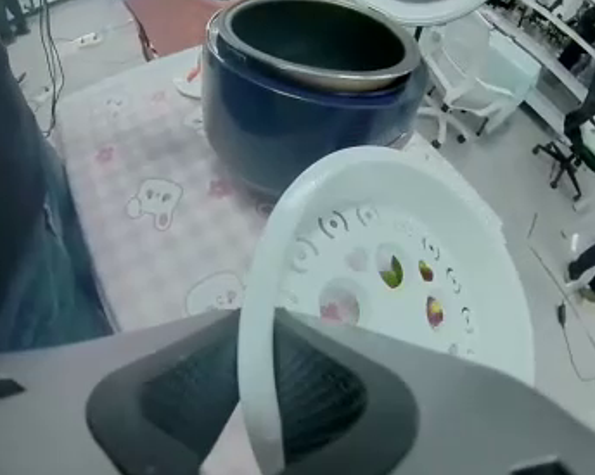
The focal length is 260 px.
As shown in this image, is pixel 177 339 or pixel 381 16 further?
pixel 381 16

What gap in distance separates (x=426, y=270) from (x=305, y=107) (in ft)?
0.543

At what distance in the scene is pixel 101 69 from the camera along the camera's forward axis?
1416mm

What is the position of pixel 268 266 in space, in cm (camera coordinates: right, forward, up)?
(-1.2, 11.6, -1.3)

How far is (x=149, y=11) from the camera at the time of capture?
2.673 ft

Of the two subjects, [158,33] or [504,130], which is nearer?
[158,33]

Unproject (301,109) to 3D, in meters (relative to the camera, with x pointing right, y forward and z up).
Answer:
(0.006, 0.218, 0.115)

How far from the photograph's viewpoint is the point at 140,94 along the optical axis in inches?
17.33

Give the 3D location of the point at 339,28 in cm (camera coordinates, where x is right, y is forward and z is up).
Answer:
(7.3, 31.6, 31.0)

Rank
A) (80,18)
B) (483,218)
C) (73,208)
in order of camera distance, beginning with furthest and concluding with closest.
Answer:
(80,18) → (73,208) → (483,218)

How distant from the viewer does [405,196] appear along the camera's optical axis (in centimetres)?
17.0

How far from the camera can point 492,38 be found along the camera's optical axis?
92.1cm

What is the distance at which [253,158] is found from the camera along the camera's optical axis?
0.939 ft

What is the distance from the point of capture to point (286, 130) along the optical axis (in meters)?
0.240

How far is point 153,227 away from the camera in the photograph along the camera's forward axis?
35.2 cm

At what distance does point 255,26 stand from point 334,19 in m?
0.128

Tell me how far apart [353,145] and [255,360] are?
21.8 cm

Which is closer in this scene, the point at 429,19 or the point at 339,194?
the point at 339,194

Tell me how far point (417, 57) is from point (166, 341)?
0.339 meters

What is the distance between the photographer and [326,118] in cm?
22.3

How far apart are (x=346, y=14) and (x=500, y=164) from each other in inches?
83.39

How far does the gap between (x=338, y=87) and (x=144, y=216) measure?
0.326m

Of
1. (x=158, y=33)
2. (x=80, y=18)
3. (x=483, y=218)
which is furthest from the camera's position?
(x=80, y=18)
